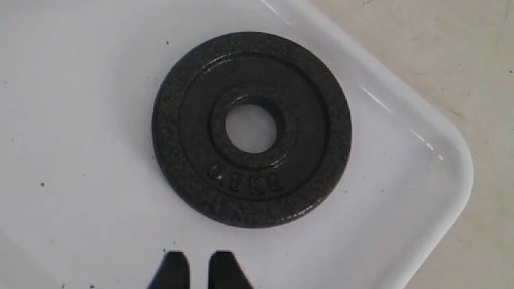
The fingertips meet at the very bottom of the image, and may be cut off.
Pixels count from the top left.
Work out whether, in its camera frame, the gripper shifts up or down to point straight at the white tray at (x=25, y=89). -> up
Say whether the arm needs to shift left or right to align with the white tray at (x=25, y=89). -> left
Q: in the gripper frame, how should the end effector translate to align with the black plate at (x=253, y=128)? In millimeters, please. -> right 24, up 5
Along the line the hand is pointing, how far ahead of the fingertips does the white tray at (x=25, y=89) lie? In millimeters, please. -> 123
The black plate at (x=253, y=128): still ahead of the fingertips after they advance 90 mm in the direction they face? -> Yes.
